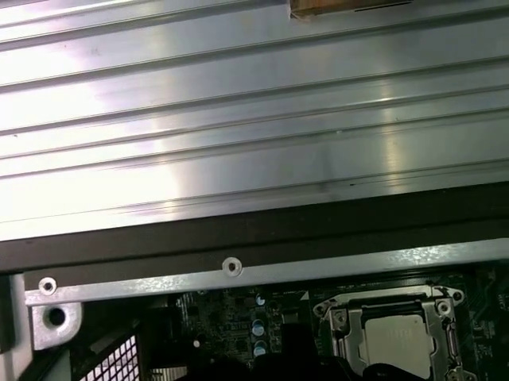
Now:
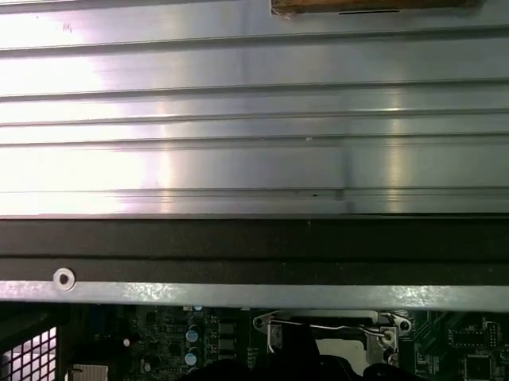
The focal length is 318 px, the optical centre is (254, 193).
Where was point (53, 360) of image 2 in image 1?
[136, 366]
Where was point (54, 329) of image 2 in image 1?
[133, 337]
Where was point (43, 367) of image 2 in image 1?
[130, 372]
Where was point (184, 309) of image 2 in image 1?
[247, 305]
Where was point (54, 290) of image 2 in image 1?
[224, 277]
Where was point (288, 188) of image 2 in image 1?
[324, 181]
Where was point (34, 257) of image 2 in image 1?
[202, 251]
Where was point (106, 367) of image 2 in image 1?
[185, 368]
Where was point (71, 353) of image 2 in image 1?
[148, 359]
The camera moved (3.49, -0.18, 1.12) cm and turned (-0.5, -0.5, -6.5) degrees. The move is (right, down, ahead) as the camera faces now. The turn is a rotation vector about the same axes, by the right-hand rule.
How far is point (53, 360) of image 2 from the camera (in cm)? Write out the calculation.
Same point in image 1: (136, 366)
Lens distortion: small
Without the rotation = (136, 366) rotated by (0.5, 0.5, 6.5) degrees = (121, 348)
Parallax in x = 121 - 53 = 68 px
Pixels from centre = 121 - 254 = -133 px
Depth = (focal length × move right - pixels from centre × move ahead) / parallax = (318 × 3.49 - (-133) × 1.12) / 68 = (1109.82 - (-148.96)) / 68 = 1258.78 / 68 = 18.5 cm
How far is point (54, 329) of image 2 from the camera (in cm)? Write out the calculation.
Same point in image 1: (133, 337)
Lens distortion: small
Without the rotation = (133, 337) rotated by (0.5, 0.5, 6.5) degrees = (121, 319)
Parallax in x = 121 - 54 = 67 px
Pixels from centre = 121 - 254 = -133 px
Depth = (focal length × move right - pixels from centre × move ahead) / parallax = (318 × 3.49 - (-133) × 1.12) / 67 = (1109.82 - (-148.96)) / 67 = 1258.78 / 67 = 18.8 cm
